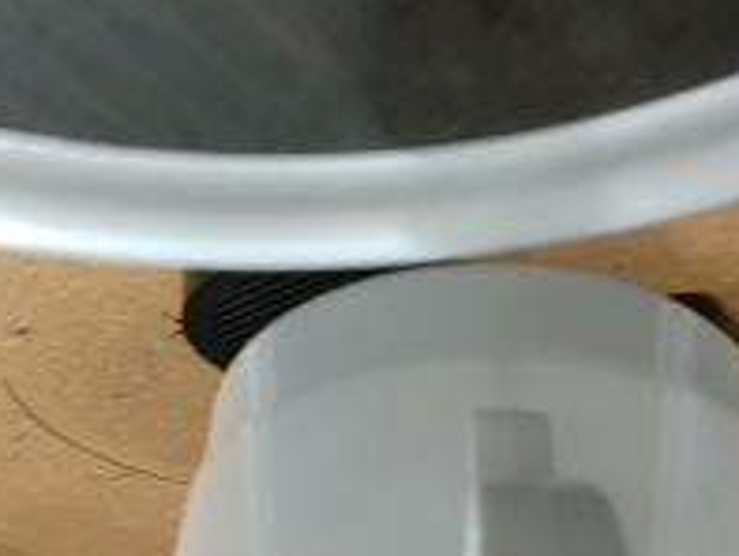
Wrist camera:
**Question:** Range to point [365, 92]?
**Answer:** 17 centimeters

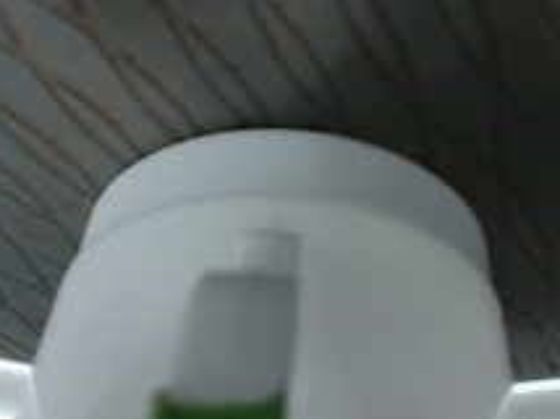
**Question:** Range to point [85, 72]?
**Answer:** 10 centimeters

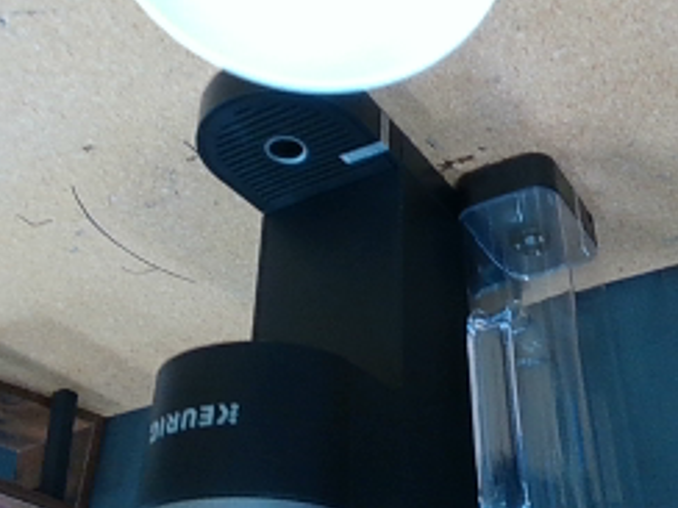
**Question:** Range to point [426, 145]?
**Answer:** 60 centimeters

